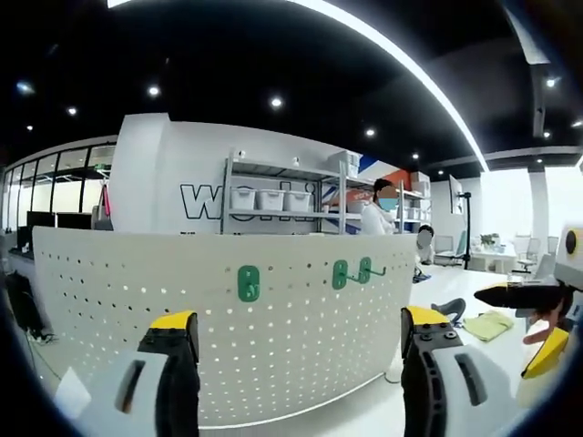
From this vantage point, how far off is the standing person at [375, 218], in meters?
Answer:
1.524 m
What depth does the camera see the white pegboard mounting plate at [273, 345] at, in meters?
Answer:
0.224 m
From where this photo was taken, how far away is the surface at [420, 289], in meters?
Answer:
0.958 m
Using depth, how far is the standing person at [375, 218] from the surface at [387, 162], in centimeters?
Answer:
323.5 cm
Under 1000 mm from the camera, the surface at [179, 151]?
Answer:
no
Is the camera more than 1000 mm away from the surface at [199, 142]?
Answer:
yes
